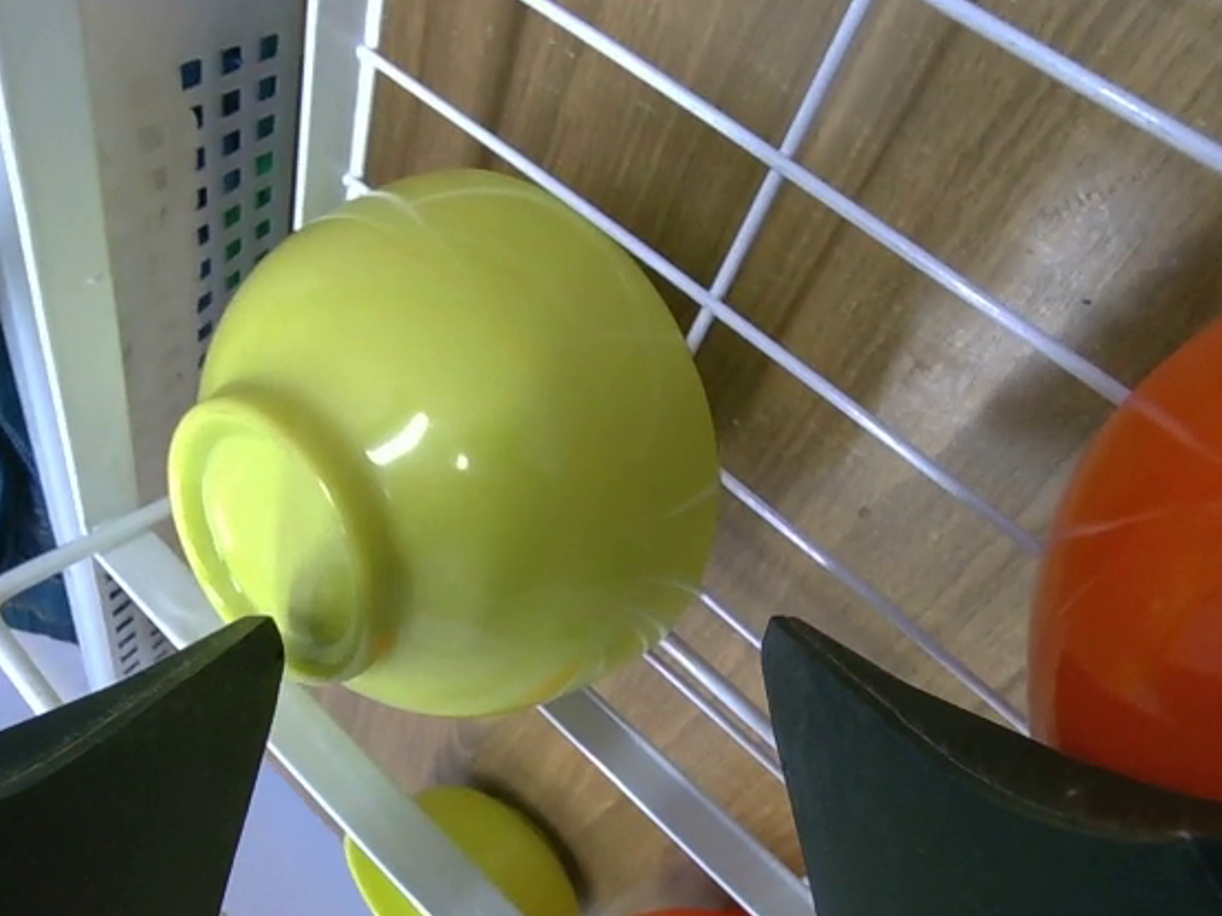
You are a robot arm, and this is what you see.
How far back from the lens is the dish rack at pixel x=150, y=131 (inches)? 7.6 in.
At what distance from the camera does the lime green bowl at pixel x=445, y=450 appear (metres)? 0.129 m.
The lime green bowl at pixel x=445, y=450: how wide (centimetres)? 9.8 cm.
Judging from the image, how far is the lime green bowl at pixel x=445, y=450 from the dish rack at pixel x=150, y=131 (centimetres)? 12.5 cm.
